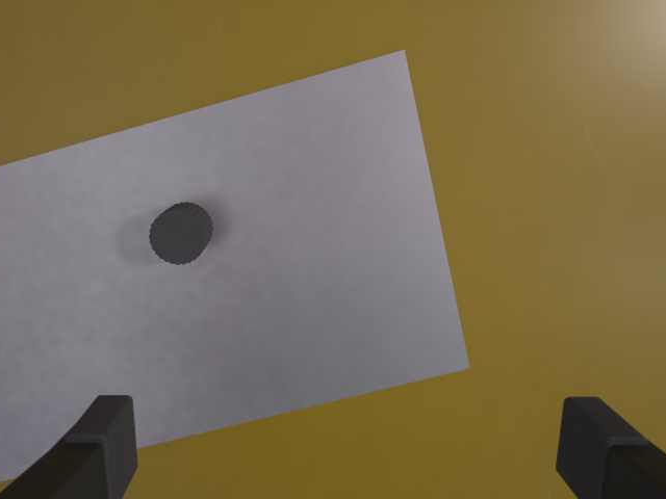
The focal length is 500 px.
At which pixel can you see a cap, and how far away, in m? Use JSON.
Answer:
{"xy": [181, 233], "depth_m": 0.307}

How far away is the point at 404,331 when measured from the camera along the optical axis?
36.6cm

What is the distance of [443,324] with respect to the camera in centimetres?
36.6

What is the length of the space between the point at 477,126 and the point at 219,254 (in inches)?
7.49

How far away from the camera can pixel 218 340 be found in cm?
35.8

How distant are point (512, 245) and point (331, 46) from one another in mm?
180

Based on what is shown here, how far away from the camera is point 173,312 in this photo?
35.1 cm

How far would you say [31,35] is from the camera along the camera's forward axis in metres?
0.300

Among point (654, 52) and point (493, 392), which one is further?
point (493, 392)

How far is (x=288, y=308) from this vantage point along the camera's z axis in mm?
355

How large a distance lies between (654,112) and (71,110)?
0.374m

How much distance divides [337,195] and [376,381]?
0.462 ft

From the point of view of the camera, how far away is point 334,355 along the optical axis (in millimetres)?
367

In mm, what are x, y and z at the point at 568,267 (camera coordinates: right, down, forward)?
(163, 13, 363)

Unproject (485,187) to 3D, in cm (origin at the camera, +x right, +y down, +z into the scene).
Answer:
(10.1, -4.1, 34.5)

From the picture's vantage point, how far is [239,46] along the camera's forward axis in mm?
310
